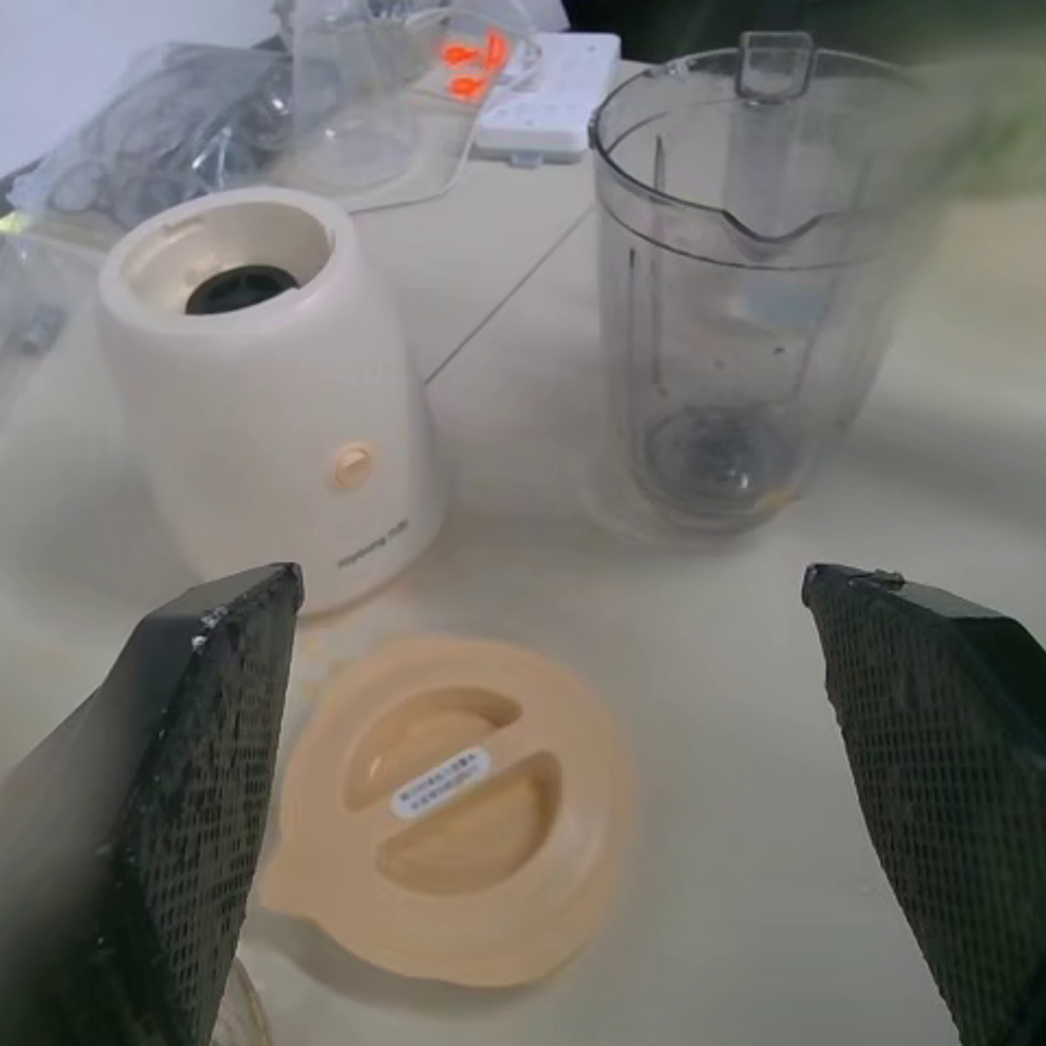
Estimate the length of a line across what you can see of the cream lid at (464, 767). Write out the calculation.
True span ≈ 12.3 cm
Edges: (419, 975), (492, 643)
Span in the image = sqrt((492 - 419)^2 + (975 - 643)^2) = 340 px
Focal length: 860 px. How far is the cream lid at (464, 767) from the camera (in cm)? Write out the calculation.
Depth = focal length * true span / span in the image = 860 * 12.3 / 340 = 31.1 cm
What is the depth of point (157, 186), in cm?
60.4
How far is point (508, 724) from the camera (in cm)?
31.5
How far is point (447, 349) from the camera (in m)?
0.501
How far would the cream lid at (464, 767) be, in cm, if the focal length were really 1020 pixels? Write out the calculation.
Depth = focal length * true span / span in the image = 1020 * 12.3 / 340 = 36.9 cm
